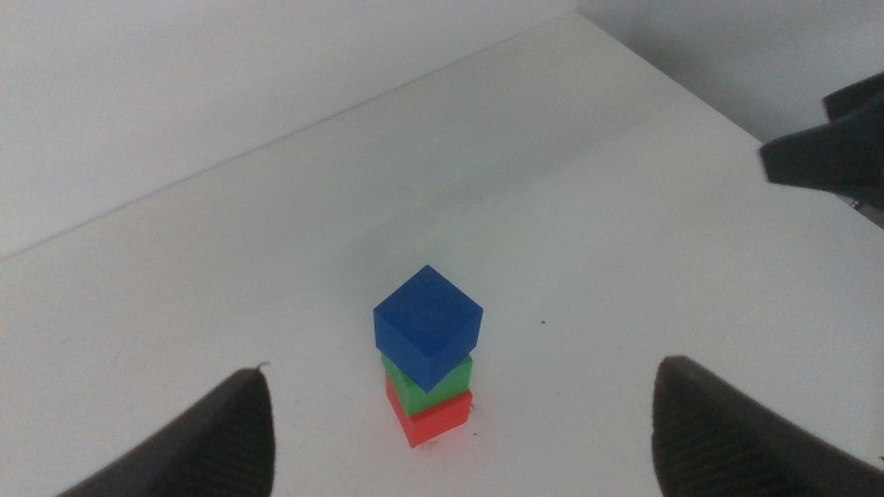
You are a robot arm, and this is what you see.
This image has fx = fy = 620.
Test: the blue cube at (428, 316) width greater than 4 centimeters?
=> Yes
